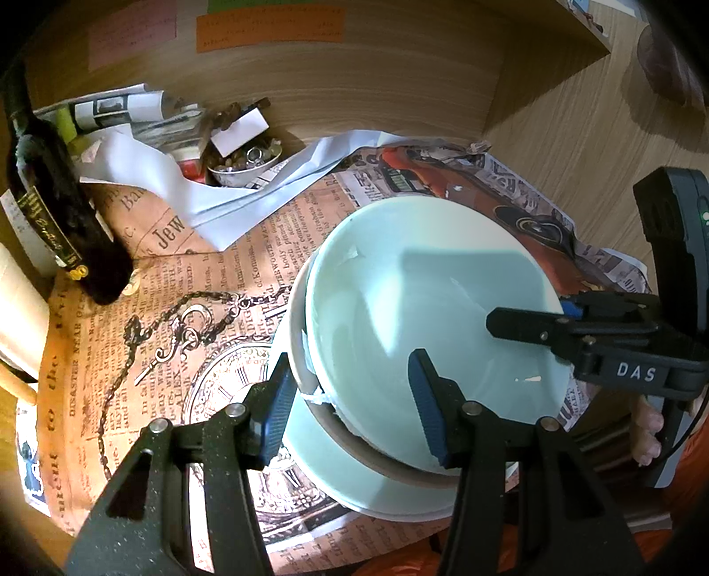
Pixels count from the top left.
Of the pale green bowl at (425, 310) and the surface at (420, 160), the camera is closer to the pale green bowl at (425, 310).
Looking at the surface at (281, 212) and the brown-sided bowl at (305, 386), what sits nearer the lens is the brown-sided bowl at (305, 386).
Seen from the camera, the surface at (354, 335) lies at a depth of 13 cm.
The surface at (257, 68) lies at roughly 26 cm from the camera.
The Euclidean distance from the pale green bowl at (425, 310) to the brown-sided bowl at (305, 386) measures 8 cm.
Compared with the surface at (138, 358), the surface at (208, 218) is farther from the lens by 10 cm.
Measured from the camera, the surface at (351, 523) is 12 cm away.
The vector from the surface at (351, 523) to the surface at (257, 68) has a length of 49 cm.
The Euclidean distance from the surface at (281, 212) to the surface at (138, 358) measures 22 cm.
